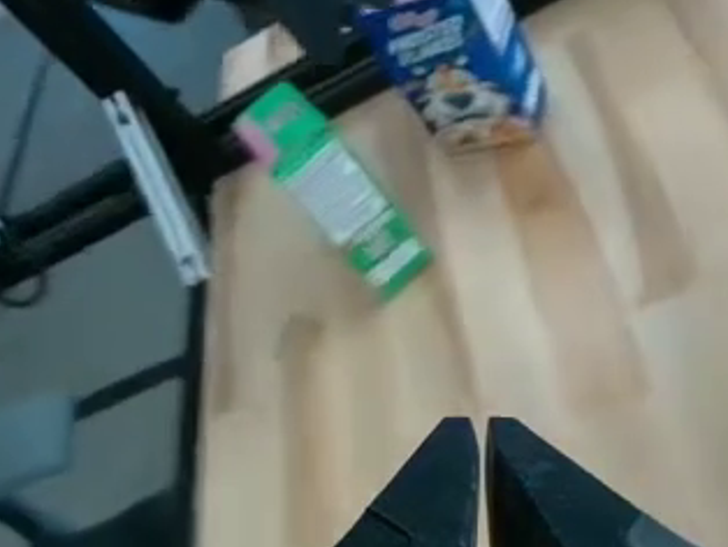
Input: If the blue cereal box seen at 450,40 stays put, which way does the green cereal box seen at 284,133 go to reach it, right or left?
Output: right
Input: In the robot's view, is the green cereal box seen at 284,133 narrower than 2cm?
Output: no
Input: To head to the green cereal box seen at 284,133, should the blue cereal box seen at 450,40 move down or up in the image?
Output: down
